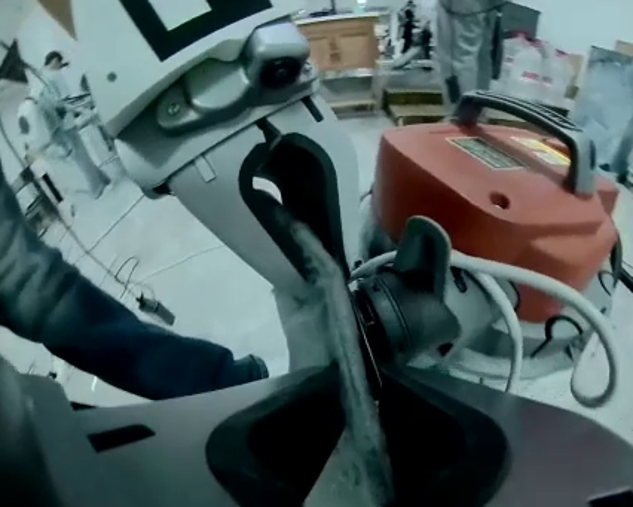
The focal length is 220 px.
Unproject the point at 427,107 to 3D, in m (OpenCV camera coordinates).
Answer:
(0.788, -1.117, 1.370)

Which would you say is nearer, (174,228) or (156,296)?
(156,296)

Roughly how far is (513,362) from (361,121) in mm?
1879

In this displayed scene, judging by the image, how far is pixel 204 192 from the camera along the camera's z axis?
97 mm

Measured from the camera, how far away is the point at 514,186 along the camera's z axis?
9.8 cm

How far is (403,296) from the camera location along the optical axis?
0.112 m

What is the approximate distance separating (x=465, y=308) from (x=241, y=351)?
0.590 meters

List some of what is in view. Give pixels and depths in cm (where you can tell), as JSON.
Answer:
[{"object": "black round inlet", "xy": [401, 304], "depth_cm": 11.0}, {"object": "white hose", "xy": [608, 350]}]

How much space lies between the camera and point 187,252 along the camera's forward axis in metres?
0.892

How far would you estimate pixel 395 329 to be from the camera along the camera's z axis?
10.7 cm

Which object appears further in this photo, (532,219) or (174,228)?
(174,228)

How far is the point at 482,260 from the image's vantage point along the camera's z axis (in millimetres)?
90

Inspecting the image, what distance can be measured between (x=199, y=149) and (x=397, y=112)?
1.712 m

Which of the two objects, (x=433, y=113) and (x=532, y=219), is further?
(x=433, y=113)

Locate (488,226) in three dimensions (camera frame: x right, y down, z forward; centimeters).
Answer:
(8.4, -1.4, 9.0)

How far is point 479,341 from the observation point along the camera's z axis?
0.128 meters

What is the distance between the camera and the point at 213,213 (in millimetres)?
100

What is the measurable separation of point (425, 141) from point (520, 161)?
0.078 metres
